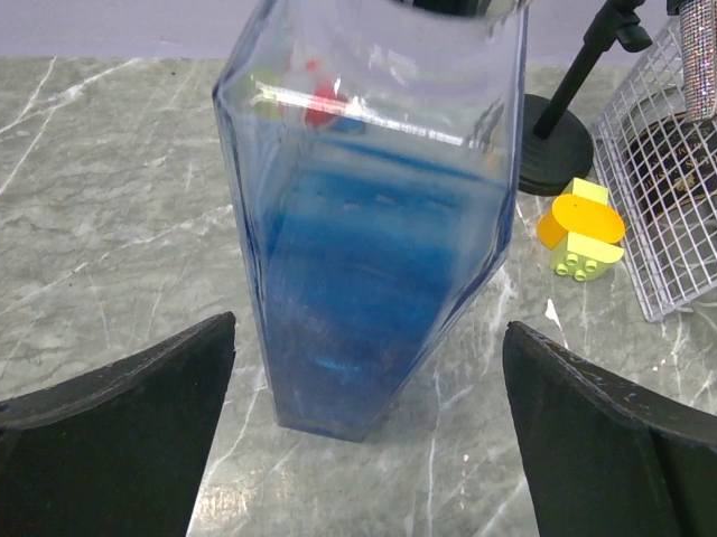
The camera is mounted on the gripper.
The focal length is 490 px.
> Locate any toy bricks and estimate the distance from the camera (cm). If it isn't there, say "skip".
(x=582, y=229), 38 cm
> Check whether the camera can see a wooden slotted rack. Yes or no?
No
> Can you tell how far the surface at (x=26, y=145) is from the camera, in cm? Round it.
Approximately 39 cm
